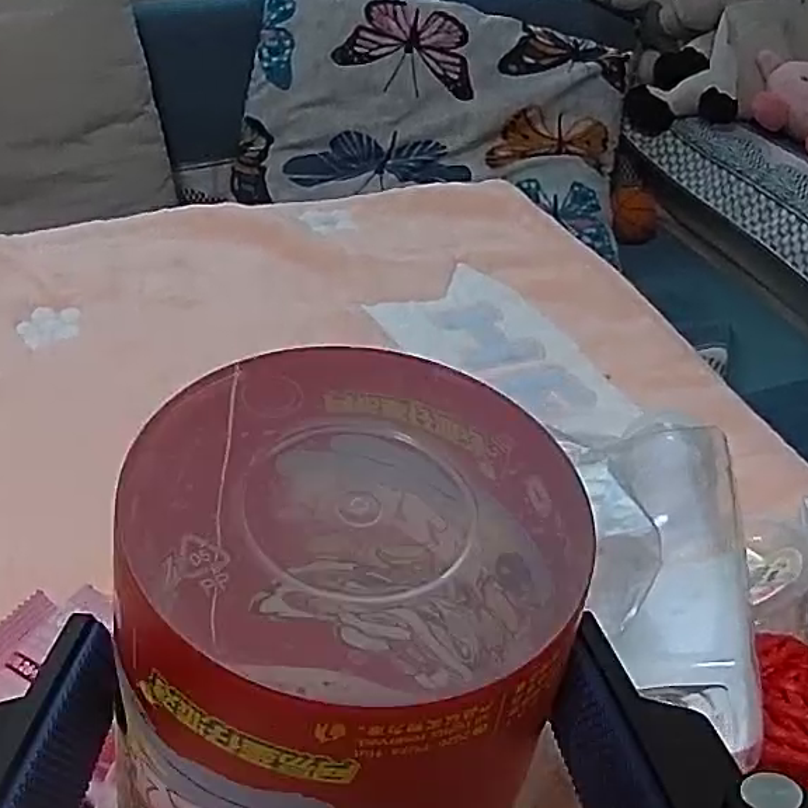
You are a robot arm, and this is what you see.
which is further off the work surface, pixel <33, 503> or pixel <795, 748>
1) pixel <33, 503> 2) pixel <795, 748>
2
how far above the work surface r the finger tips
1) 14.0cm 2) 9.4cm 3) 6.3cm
1
